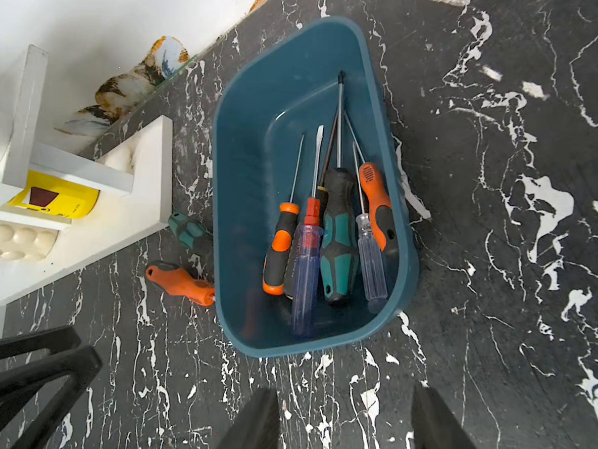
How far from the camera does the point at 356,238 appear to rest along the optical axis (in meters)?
0.276

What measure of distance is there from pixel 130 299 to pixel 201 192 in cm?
16.3

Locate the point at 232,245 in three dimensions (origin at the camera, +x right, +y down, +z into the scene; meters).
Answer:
(-0.056, 0.017, 0.313)

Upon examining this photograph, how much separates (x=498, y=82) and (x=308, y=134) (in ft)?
0.593

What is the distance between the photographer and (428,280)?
9.91 inches

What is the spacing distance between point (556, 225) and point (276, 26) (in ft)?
1.222

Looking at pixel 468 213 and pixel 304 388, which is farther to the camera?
pixel 304 388

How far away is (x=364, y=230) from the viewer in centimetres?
26.3

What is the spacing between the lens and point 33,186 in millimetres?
489

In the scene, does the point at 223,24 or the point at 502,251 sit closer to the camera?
the point at 502,251

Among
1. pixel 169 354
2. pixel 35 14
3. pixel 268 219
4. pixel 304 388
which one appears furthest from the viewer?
pixel 35 14

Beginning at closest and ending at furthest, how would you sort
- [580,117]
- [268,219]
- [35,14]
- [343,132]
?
1. [580,117]
2. [343,132]
3. [268,219]
4. [35,14]

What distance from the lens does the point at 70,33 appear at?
0.508 metres

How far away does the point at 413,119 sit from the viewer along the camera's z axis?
284 millimetres

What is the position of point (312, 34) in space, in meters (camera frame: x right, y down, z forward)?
(0.013, -0.160, 0.301)

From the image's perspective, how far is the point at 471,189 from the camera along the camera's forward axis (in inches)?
9.60

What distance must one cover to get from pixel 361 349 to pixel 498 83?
22.7 cm

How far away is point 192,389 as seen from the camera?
1.244 ft

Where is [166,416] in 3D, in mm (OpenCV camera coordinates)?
(-137, 190, 393)

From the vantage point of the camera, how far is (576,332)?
0.190m

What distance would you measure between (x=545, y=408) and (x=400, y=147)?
20.3 centimetres

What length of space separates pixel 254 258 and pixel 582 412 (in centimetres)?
26.4
